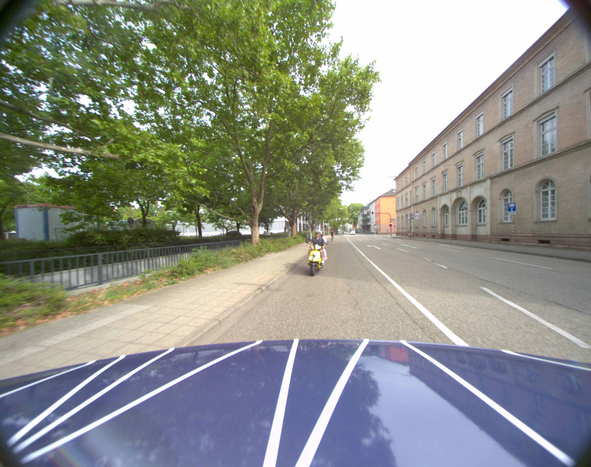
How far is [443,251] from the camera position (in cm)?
1420

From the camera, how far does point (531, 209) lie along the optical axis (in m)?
14.7

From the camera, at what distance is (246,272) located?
27.7ft

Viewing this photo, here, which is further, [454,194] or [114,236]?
[454,194]

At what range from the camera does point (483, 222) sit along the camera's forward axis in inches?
800

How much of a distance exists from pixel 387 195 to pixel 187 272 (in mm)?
68808

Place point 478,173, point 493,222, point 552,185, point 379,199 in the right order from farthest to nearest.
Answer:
point 379,199 → point 478,173 → point 493,222 → point 552,185

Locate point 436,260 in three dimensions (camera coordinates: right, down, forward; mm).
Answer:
(7175, 1256, 10613)

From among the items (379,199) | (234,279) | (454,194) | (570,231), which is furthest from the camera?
(379,199)

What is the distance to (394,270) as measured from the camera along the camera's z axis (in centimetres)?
850

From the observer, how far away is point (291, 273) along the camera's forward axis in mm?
8868

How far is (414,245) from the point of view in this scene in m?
20.2

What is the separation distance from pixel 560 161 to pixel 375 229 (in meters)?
66.8

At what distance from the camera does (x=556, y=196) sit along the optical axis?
12.9 metres

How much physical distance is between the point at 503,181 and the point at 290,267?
65.2ft

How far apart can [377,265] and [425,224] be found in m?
29.2

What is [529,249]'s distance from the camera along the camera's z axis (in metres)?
13.7

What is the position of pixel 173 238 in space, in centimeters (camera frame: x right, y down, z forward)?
(-888, 17, 1500)

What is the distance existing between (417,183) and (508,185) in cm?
2041

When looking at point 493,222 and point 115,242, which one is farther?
point 493,222

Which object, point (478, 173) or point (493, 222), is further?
point (478, 173)

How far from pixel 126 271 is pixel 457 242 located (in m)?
28.1

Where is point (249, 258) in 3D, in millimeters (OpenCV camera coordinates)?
(-2457, 1159, 10877)
